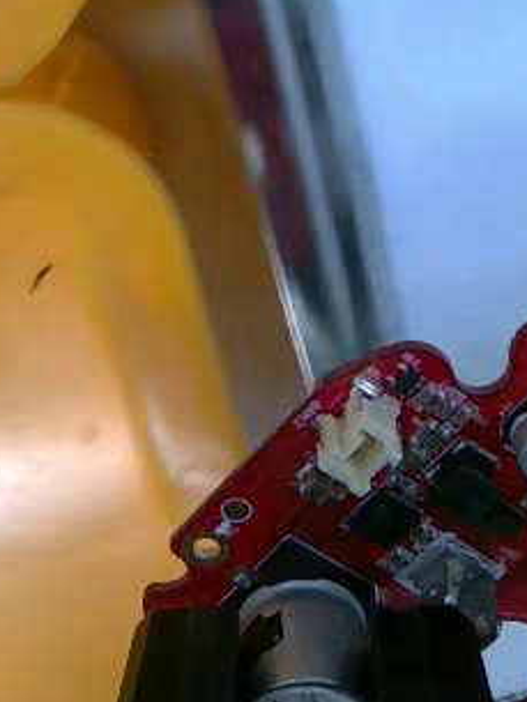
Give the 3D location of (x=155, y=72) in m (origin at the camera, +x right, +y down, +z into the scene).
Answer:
(-0.023, -0.059, 0.187)

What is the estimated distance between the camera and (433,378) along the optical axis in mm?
105

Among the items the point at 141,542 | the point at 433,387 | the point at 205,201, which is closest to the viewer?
the point at 433,387

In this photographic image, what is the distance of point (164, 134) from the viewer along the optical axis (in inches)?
7.69

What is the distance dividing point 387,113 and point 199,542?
11.5 cm

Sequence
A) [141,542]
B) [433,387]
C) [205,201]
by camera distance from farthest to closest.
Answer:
1. [141,542]
2. [205,201]
3. [433,387]

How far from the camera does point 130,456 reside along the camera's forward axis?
0.811 feet

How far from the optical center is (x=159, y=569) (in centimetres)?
27.2

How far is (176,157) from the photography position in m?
0.198

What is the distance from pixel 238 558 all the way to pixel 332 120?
4.33 inches

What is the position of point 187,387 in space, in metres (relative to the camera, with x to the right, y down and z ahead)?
(-0.018, 0.008, 0.222)

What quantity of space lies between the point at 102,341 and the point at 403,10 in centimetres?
10.6

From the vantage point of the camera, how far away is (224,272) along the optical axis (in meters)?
0.216

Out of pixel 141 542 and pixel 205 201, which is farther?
pixel 141 542

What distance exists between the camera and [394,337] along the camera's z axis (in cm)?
23.2

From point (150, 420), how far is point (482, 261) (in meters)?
0.093

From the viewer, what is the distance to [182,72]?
18.7 cm

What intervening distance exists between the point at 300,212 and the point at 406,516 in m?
0.108

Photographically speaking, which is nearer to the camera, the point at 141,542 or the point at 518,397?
the point at 518,397

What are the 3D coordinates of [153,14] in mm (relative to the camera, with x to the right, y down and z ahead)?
(-23, -69, 179)

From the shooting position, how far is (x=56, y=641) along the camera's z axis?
28.4 cm

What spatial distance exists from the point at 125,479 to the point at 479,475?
156mm
